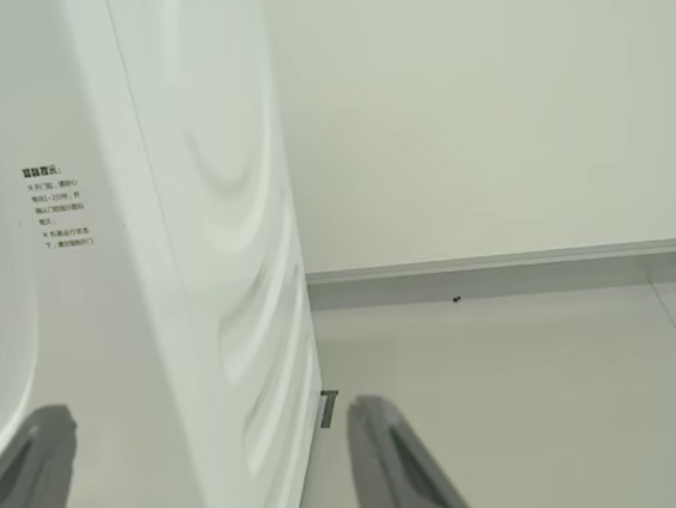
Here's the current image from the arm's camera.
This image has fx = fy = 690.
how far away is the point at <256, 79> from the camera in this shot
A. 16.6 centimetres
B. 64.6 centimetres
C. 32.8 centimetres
B
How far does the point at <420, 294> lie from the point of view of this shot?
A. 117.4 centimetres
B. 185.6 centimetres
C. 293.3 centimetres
A
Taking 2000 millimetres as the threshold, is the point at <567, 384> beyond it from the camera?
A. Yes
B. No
B
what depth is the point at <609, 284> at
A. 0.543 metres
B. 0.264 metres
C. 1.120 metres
C
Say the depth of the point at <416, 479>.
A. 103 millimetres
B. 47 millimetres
A
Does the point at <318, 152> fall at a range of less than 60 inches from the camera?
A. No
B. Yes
B
